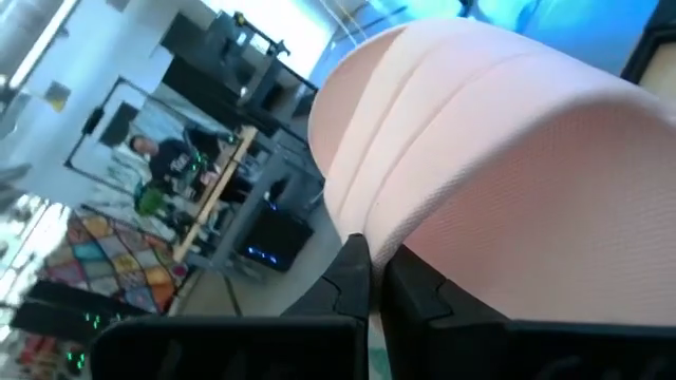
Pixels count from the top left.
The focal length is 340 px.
Depth of the surface at <77, 269> minus depth of the surface at <480, 189>? I need it in mm. 3716mm
What's the z-distance of the surface at <79, 219> from the camera? I need it in mm. 3831mm
What's the 3D distance the surface at <461, 71> to the surface at <480, 189>? I need it in mm. 56mm
